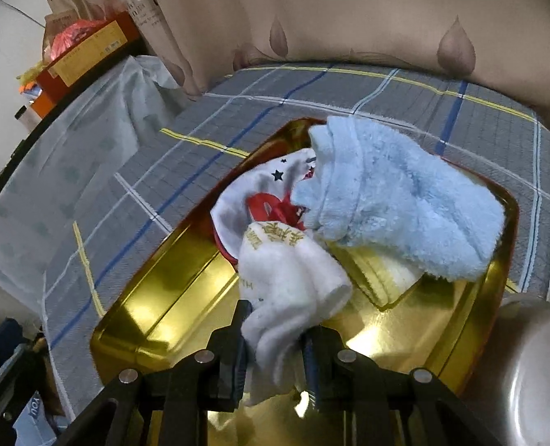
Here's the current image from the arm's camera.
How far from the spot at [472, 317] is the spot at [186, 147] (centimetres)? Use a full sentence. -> Going straight from the spot at [186, 147] to the spot at [472, 317] covers 35.6 centimetres.
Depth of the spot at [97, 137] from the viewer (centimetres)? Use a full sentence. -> Seen from the camera, the spot at [97, 137] lies at a depth of 61.1 centimetres.
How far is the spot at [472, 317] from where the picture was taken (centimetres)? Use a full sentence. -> The depth of the spot at [472, 317] is 10.7 centimetres.
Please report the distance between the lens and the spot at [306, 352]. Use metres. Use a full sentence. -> From the lens, the spot at [306, 352] is about 0.082 metres away.
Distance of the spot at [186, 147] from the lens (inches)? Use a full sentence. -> The spot at [186, 147] is at a depth of 12.7 inches.
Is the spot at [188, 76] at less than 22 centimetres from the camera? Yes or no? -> no
